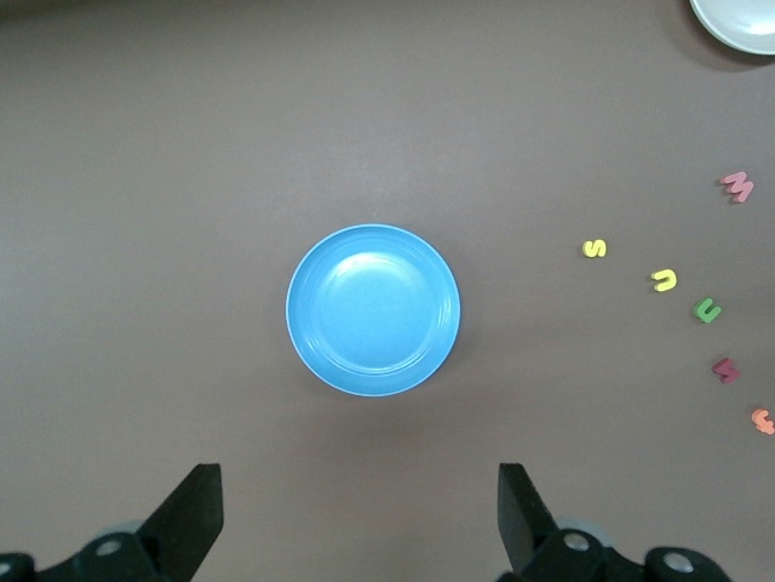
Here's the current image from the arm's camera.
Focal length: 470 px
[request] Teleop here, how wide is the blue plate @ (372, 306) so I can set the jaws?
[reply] 7.8 inches
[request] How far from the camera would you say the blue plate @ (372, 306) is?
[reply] 21.7 inches
